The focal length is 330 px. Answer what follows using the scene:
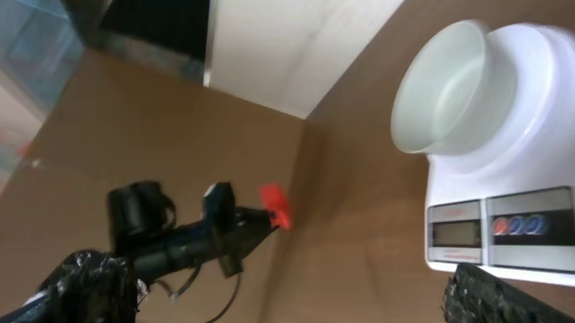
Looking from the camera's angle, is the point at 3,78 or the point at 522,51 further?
the point at 3,78

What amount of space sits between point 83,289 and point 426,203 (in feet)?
1.084

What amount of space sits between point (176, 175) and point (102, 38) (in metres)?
0.542

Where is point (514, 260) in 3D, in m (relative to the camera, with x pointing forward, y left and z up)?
(0.235, -0.168, -0.073)

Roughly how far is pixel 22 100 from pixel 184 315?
160.8 cm

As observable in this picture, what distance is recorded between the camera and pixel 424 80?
0.331 metres

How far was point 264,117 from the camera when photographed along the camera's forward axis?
3.708 ft

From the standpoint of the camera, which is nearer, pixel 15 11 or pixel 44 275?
pixel 44 275

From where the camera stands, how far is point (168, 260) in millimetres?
411

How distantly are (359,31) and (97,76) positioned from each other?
82.5 cm

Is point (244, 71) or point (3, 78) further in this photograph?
point (3, 78)

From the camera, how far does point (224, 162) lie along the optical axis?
105.1 cm

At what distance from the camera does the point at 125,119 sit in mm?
1020

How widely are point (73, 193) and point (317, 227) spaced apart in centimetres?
70.5

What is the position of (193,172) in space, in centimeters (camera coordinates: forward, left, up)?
(101.9, 29.1, -3.2)

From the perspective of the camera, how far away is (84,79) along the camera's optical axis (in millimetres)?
1030

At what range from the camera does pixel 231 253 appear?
424 mm

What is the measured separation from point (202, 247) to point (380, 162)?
29.7 cm

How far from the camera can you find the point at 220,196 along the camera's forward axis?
0.449 m

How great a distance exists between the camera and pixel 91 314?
0.076 metres

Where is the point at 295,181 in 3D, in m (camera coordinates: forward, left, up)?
(1.025, -0.026, -0.061)

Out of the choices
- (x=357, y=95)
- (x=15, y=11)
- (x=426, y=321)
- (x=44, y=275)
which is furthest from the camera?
(x=15, y=11)

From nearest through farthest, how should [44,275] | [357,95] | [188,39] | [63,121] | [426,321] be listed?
[426,321] < [357,95] < [44,275] < [63,121] < [188,39]
